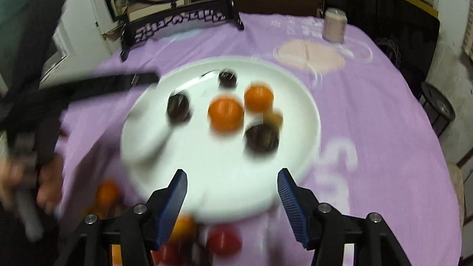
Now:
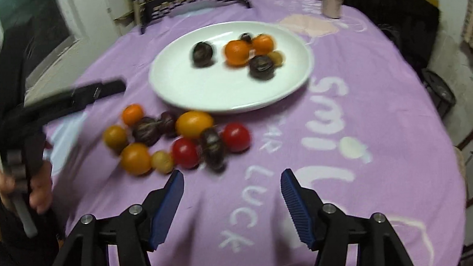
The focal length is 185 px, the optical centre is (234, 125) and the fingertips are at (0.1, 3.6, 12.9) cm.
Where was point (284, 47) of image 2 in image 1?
[285, 100]
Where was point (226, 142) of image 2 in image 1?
[214, 250]
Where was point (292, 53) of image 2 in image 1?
[296, 110]
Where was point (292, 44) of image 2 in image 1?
[295, 96]
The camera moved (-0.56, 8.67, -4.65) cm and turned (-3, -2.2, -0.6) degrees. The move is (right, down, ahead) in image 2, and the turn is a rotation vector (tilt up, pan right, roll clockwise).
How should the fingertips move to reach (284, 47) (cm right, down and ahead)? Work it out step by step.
In image 1: (285, 100)
Lens distortion: too large to triangulate
Depth ≈ 30.0 cm
Right of the camera ≈ 9.0 cm
Down from the camera ≈ -14.0 cm
From the fingertips = (right, down, depth) − fingertips = (9.0, -14.0, 30.0) − (0.1, 3.6, 12.9) = (8.9, -17.6, 17.1) cm
Between the fingers? no
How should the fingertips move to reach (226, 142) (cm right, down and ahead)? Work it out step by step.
In image 1: (214, 250)
Lens distortion: too large to triangulate
Depth ≈ 18.7 cm
Right of the camera = (x − centre x) × depth ÷ focal length = (226 − 234) × 18.7 ÷ 185 = -0.8 cm
Down from the camera = (y − centre y) × depth ÷ focal length = (142 − 125) × 18.7 ÷ 185 = 1.7 cm
From the fingertips = (right, down, depth) − fingertips = (-0.8, 1.7, 18.7) − (0.1, 3.6, 12.9) = (-0.9, -1.9, 5.8) cm
Between the fingers? no
